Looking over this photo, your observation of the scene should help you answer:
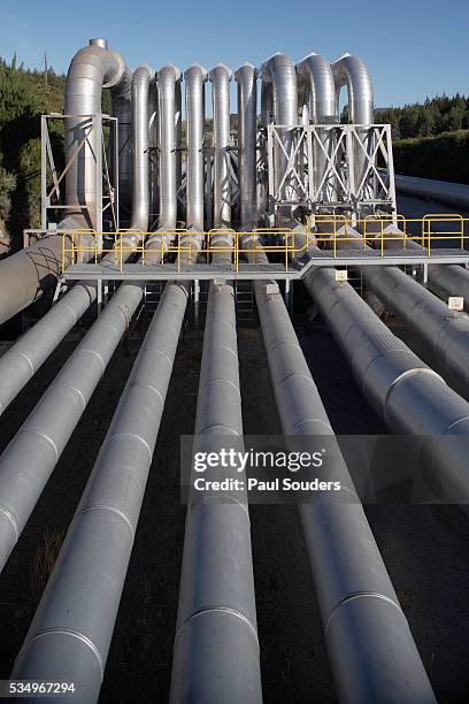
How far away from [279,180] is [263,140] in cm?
404

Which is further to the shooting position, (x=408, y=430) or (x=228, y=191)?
(x=228, y=191)

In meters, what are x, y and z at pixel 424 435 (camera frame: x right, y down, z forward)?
(2.52, 1.10, 8.62)

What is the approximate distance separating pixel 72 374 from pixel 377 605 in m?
6.88

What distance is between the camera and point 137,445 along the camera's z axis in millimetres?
8594

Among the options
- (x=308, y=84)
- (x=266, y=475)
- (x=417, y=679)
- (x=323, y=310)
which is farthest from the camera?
(x=308, y=84)

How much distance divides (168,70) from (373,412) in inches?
660

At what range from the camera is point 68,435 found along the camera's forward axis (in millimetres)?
9438

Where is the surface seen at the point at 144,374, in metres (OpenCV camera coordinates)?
(-1.52, 0.38, 10.95)

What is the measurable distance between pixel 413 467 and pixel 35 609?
5.90 metres

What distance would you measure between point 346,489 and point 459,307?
7943 mm

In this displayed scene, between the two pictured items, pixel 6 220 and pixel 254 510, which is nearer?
pixel 254 510

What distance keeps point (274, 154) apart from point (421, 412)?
52.2ft

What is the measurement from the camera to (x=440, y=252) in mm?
17250

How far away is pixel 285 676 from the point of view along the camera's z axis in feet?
23.1

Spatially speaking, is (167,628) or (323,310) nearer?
(167,628)

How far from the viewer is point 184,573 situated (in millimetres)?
6191

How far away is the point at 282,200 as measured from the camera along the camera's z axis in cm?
2200

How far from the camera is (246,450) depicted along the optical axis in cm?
983

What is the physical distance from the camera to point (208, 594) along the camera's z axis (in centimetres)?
560

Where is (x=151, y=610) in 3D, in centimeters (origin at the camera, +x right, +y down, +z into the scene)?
(-104, 322, 813)

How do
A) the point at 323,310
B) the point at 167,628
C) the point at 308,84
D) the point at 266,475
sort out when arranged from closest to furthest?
the point at 167,628
the point at 266,475
the point at 323,310
the point at 308,84

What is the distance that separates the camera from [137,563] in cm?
902
